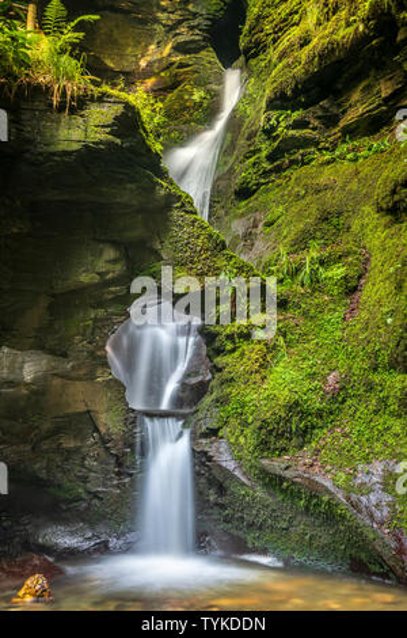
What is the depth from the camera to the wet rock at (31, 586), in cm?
351.6
